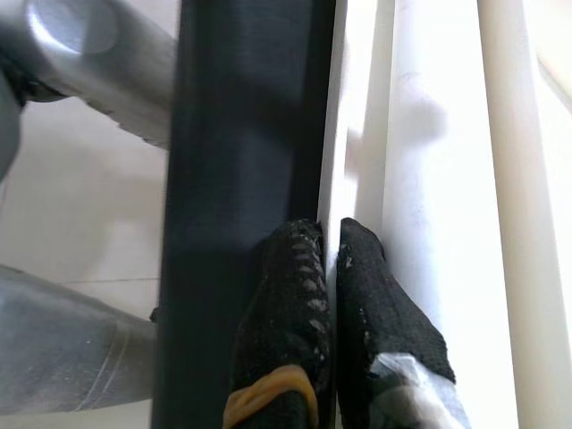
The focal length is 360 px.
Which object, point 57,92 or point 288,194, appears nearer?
point 288,194

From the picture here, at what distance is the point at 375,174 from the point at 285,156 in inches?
1.29

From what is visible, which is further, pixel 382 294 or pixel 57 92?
pixel 57 92

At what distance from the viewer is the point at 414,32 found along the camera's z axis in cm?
11.5

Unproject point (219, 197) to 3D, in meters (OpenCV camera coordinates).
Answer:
(-0.021, -0.005, 0.119)

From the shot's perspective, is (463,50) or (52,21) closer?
(463,50)

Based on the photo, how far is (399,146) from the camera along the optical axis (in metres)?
0.102

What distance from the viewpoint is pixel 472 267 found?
9.1 centimetres

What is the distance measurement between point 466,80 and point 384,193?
44 mm

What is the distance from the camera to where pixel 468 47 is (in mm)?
114

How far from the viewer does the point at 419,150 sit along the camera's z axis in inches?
3.85

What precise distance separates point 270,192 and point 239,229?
16 millimetres

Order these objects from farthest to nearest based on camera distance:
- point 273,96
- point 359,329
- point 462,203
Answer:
1. point 273,96
2. point 462,203
3. point 359,329

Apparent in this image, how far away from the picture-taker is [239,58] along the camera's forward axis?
0.129 meters

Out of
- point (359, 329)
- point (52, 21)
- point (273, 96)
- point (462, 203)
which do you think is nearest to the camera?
point (359, 329)

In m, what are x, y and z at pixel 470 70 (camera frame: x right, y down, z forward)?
(0.058, -0.043, 0.111)

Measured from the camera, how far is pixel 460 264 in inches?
3.53

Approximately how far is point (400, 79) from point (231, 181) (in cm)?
6.3

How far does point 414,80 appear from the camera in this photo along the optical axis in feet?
0.355

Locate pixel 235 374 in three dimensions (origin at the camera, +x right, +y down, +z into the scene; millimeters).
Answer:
(-8, 27, 59)

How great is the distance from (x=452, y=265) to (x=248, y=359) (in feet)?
0.189

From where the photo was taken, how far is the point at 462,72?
10.9cm

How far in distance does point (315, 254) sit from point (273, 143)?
0.205ft
